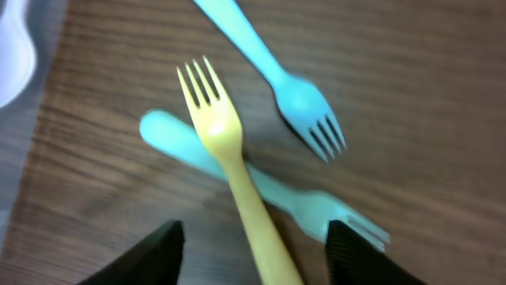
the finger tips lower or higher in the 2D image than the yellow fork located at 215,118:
lower
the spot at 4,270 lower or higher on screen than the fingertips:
lower
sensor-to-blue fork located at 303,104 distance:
15.0 cm
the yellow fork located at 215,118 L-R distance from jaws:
left: 2.0 cm
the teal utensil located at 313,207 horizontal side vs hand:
right
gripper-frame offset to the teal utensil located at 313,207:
right: 3.7 cm; down: 2.7 cm; forward: 5.0 cm
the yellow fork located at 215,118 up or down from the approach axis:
up
